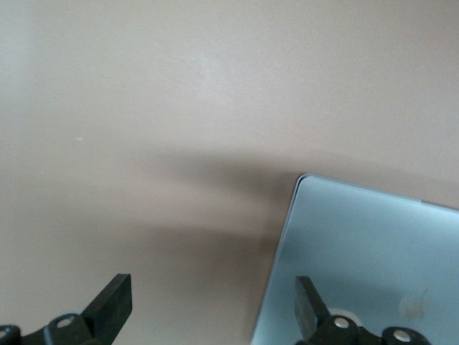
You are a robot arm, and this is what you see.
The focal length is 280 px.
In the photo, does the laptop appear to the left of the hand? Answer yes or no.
No
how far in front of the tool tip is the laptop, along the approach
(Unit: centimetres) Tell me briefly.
The gripper's remaining advance to be level with the laptop is 12.4 cm.
